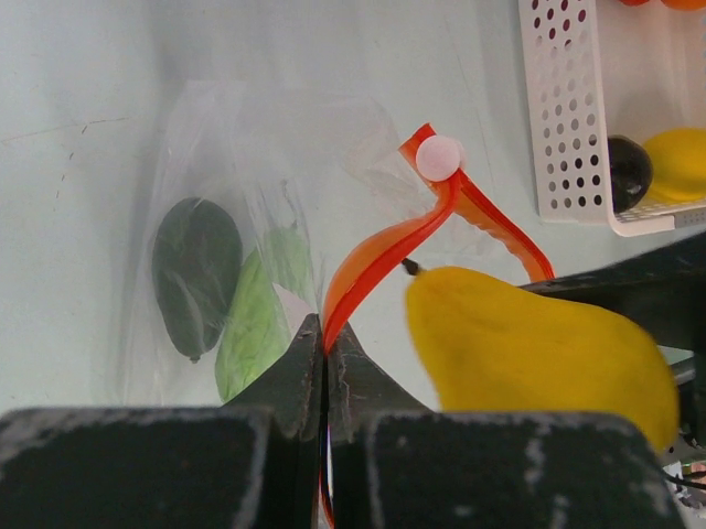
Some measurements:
Question: Please tell me the depth of the point at (374, 60) as seen from the camera.
(1) 14.5 inches
(2) 8.2 inches
(3) 25.6 inches
Answer: (1)

Question: Depth-wise, how much farther is the point at (655, 236) than the point at (151, 304)?
(1) 10.4 inches
(2) 2.2 inches
(3) 3.7 inches
(4) 6.2 inches
Answer: (4)

Question: Please report the distance between the lens and the point at (447, 161).
(1) 2.2 inches
(2) 6.2 inches
(3) 4.4 inches
(4) 3.1 inches
Answer: (2)

Question: Which is the far one, the point at (642, 260) or the point at (461, 130)?
(1) the point at (642, 260)
(2) the point at (461, 130)
Answer: (2)

